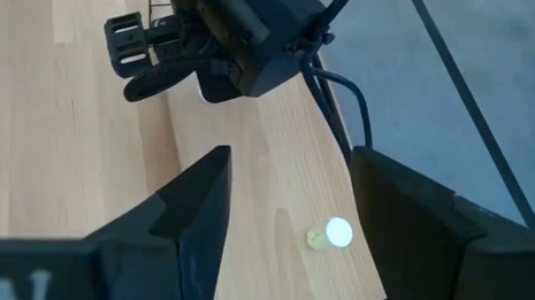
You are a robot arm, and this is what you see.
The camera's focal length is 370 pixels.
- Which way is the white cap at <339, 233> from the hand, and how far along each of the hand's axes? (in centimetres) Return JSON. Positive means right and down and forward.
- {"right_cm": 7.2, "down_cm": 18.7, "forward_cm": 18.4}
